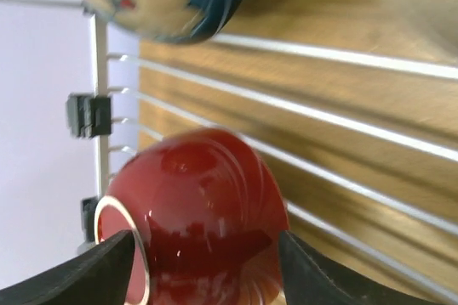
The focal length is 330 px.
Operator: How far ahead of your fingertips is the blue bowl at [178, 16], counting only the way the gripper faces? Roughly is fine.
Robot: 0.08 m
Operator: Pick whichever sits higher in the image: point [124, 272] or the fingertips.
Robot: the fingertips
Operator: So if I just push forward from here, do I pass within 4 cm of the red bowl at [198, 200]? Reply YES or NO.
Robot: YES
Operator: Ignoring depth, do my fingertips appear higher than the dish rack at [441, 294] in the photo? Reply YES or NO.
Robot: YES
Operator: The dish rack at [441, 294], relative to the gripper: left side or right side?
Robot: right
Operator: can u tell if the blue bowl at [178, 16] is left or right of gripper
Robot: left
